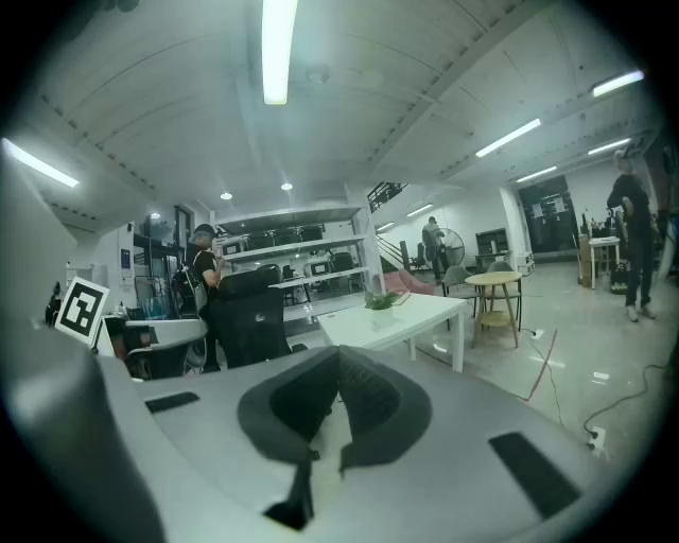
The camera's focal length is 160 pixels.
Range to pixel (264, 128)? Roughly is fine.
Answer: 144 cm.
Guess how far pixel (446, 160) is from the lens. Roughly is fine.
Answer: 256 cm.
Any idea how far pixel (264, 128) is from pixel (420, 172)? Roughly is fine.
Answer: 314 cm.
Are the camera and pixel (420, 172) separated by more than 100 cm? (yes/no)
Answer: Yes.
